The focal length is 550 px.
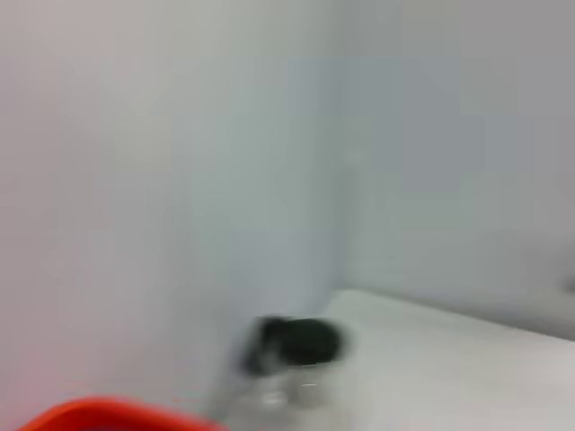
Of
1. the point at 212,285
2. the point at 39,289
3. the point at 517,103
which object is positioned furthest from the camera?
the point at 517,103

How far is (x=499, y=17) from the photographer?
662 millimetres

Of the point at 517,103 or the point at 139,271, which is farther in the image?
the point at 517,103

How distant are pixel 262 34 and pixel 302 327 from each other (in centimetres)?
31.1

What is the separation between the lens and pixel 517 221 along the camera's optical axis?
2.413ft

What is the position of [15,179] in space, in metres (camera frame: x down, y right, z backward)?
(-0.024, -0.160, -0.334)

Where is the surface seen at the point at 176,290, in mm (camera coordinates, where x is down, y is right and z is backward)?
(62, -91, -476)

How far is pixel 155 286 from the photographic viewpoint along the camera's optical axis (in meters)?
0.454

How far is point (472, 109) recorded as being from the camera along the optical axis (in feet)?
2.334

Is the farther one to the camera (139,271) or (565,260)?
(565,260)

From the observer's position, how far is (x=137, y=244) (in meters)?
0.426

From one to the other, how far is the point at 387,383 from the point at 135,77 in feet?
1.566

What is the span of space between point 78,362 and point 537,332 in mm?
627

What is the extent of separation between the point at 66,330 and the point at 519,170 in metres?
0.576

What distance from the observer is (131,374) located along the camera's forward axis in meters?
0.460

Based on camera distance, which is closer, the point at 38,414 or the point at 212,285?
the point at 38,414

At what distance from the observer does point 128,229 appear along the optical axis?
41.6cm

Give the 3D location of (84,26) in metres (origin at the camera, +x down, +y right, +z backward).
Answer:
(-0.119, -0.122, -0.342)

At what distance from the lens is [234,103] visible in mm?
490

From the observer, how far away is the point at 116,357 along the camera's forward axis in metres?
0.440

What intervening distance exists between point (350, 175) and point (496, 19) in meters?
0.266

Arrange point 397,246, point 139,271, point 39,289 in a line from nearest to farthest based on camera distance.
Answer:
1. point 39,289
2. point 139,271
3. point 397,246

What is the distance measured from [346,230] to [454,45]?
295mm
